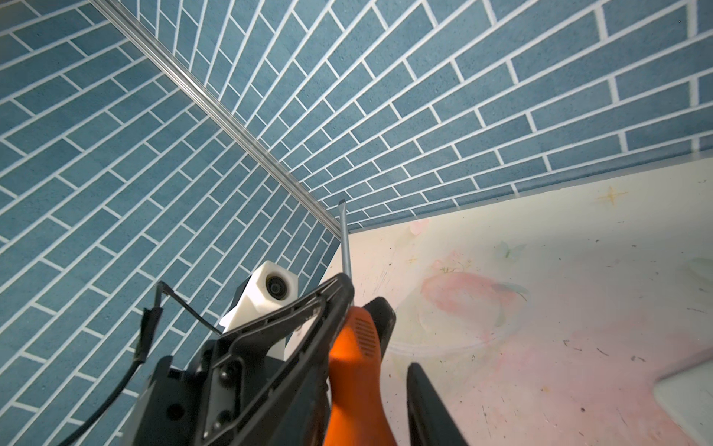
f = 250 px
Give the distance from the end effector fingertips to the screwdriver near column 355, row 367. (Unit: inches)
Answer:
about 0.2 in
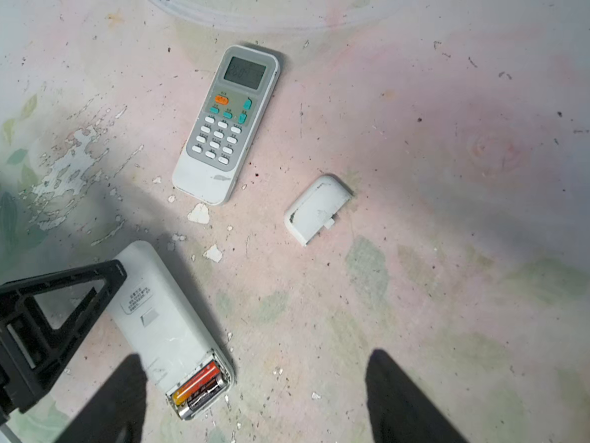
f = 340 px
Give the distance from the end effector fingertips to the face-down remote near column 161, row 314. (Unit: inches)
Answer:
about 8.0 in
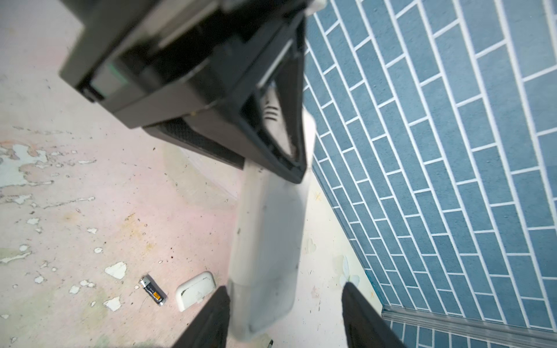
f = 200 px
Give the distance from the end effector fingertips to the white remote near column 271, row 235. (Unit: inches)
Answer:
about 1.1 in
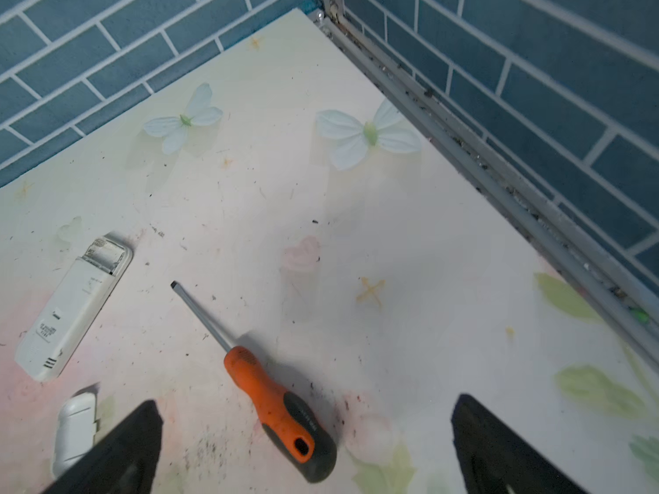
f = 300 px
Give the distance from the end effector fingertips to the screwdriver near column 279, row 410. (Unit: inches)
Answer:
about 4.4 in
